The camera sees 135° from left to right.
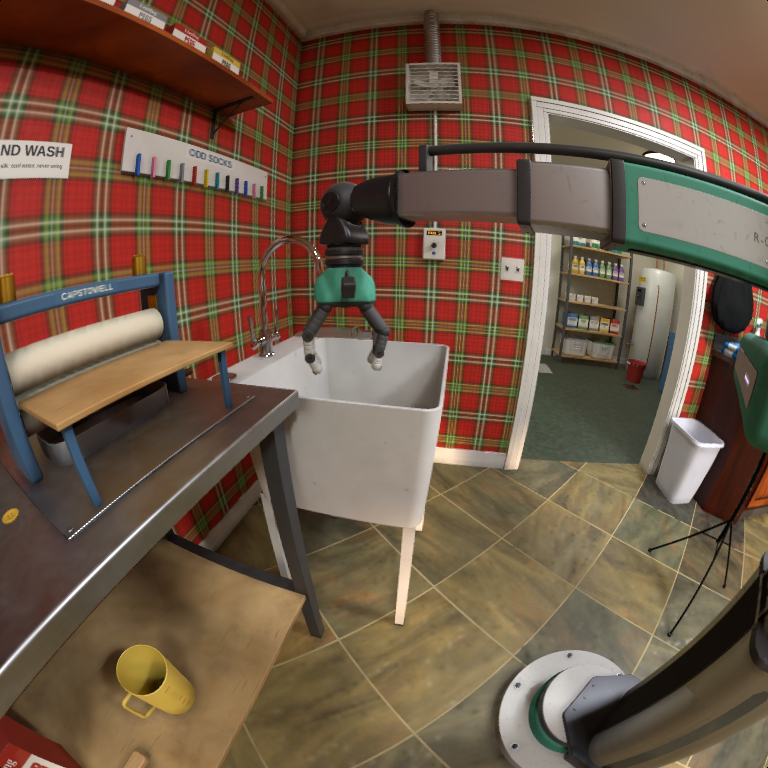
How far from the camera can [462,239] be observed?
4.887 ft

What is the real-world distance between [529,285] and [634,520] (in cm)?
139.3

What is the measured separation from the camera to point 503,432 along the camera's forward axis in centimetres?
178.9

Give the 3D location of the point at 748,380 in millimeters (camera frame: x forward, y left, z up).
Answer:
(183, -373, 4)

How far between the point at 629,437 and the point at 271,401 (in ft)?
8.98

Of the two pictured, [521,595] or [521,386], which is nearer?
[521,595]

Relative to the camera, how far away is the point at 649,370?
3.47m

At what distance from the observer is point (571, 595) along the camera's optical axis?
3.168 ft

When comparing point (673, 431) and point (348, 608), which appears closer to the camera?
point (348, 608)

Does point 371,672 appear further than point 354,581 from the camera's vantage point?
No

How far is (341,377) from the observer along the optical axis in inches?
48.65

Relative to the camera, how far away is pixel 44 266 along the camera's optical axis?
44.2 centimetres

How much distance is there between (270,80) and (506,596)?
2594 mm

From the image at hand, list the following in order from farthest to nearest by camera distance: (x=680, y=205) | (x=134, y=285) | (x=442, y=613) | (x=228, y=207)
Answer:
(x=228, y=207) > (x=442, y=613) > (x=134, y=285) > (x=680, y=205)

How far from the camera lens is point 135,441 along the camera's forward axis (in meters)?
0.38

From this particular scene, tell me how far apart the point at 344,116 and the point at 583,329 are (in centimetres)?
400.0

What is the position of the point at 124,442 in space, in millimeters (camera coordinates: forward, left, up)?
(372, 384, -86)

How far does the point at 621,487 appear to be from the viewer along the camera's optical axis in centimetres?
156.6

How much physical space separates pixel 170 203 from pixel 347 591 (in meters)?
1.53

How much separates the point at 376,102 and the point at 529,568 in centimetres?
239.1

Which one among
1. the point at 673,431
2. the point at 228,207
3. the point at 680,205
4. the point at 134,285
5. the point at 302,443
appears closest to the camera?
the point at 680,205

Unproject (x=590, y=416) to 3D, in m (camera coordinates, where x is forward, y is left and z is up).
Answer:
(2.508, -1.843, -0.290)

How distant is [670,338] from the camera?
2.88 meters
